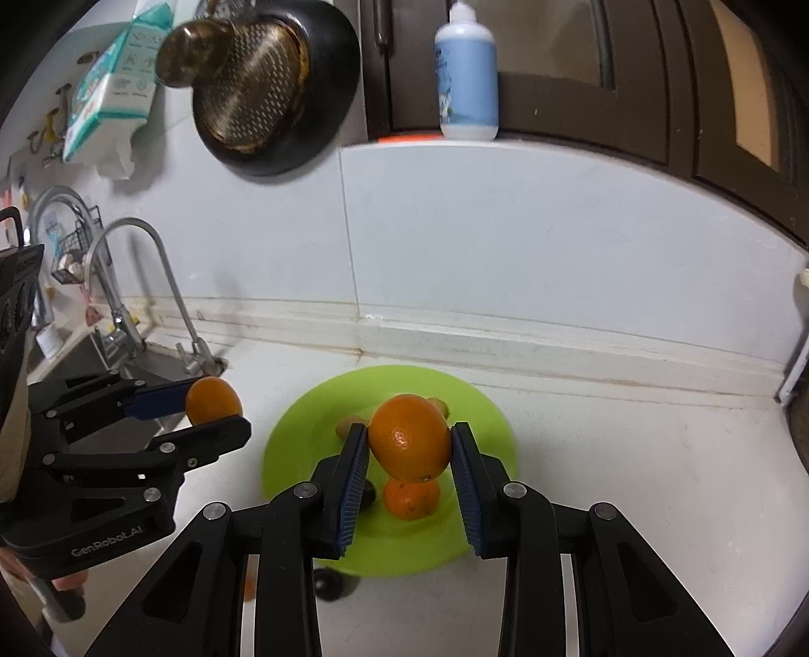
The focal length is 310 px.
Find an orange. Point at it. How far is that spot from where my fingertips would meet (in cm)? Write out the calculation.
Where the fingertips would meet: at (411, 433), depth ≈ 12.9 cm
Orange: at (408, 434), depth ≈ 10.3 cm
Ahead = object depth − fingertip depth = 10.3 − 12.9 = -2.6 cm
Right of the fingertips ≈ -0.1 cm
Down from the fingertips ≈ -0.7 cm
Distance = √(ahead² + right² + down²) = √((-2.6)² + (-0.1)² + (-0.7)²) = 2.7 cm
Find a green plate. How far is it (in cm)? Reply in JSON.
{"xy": [389, 546], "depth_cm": 18.8}
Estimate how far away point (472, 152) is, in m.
0.239
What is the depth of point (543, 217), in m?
0.257
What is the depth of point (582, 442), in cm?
26.1
